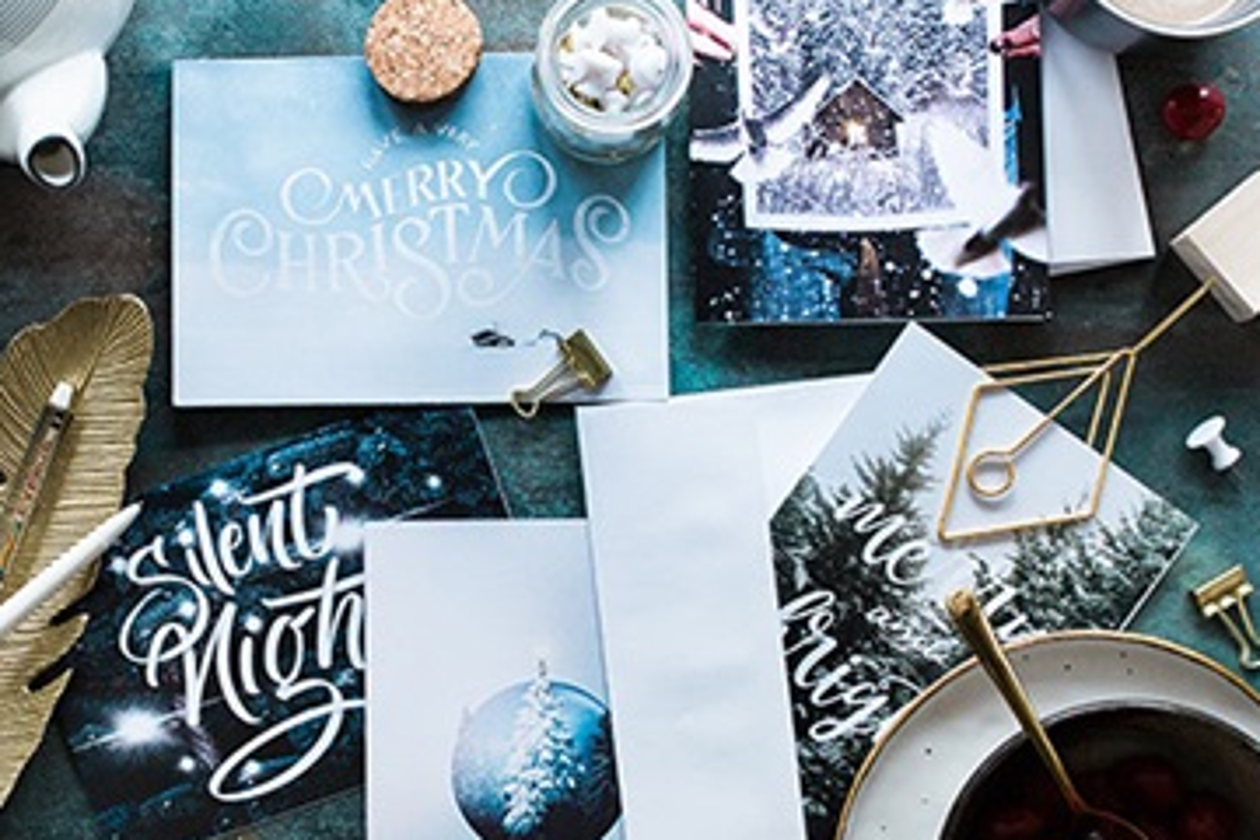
[INFO] the teapot spout at (x=47, y=120) camera depth: 85.4 centimetres
[INFO] pixel (x=113, y=736) depth value: 93.9 centimetres
[INFO] the glass jar with sugar cubes at (x=610, y=68) depth value: 91.5 centimetres
[INFO] pixel (x=904, y=173) camera distance: 93.4 centimetres
[INFO] lens-to-pixel (x=680, y=453) distance: 93.0 centimetres
[INFO] pixel (x=1191, y=495) distance to camera: 94.0 centimetres
